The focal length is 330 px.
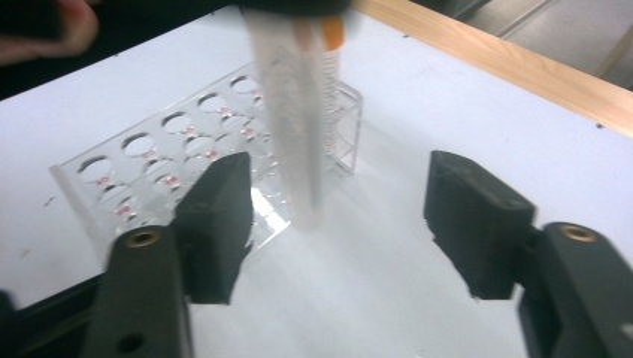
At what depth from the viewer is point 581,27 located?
5.345 ft

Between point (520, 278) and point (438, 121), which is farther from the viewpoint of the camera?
point (438, 121)

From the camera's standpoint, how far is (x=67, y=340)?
6.1 centimetres

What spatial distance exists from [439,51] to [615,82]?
143.5 centimetres

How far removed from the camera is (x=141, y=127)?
183 millimetres

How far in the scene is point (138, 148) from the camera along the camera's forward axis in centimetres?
17.7

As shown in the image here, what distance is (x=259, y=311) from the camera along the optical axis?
0.190m

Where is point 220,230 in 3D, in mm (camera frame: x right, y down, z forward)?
(-22, 12, 76)

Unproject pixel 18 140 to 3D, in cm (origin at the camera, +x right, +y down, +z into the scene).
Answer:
(-25.2, -3.2, 27.3)

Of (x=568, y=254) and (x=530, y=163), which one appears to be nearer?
(x=568, y=254)

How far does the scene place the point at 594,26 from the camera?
1.634 meters

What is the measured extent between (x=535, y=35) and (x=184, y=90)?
1871mm

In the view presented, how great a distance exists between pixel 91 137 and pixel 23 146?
54 millimetres

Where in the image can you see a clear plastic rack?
[185,160]

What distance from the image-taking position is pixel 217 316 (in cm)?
18.8

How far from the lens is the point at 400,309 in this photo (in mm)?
189

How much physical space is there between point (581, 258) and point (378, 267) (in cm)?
14.9

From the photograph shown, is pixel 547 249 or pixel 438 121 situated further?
pixel 438 121
